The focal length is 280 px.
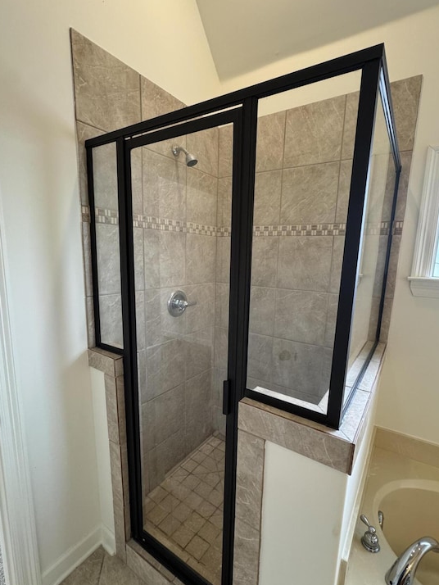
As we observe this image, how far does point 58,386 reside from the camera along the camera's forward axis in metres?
1.20

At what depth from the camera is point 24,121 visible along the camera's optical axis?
103 cm

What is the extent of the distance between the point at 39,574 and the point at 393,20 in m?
3.02

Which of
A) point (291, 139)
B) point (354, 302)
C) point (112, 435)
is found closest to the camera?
point (354, 302)

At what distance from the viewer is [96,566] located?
1316mm

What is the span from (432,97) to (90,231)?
1.72m

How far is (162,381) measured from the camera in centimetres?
158

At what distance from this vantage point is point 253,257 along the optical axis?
3.16 feet

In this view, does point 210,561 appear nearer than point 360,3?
Yes

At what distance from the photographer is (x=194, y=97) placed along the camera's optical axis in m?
1.76

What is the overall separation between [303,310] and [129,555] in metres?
1.48

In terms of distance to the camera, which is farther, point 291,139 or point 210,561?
point 291,139

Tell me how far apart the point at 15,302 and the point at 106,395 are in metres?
0.53

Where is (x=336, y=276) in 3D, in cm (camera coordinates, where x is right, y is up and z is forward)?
(53, 7, 126)

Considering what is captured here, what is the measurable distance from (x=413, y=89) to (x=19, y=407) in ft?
7.42

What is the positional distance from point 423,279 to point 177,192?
1361 mm

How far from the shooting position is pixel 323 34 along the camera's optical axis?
5.03ft

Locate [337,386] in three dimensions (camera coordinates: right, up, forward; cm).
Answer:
(32, -25, 74)

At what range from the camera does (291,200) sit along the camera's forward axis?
5.34ft

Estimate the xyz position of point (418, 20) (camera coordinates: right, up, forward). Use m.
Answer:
(0.94, 1.27, 1.35)

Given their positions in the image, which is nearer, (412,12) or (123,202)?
(123,202)

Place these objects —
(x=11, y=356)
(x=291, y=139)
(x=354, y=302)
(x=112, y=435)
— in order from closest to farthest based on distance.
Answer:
(x=354, y=302)
(x=11, y=356)
(x=112, y=435)
(x=291, y=139)

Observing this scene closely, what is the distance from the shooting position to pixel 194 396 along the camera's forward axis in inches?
67.2
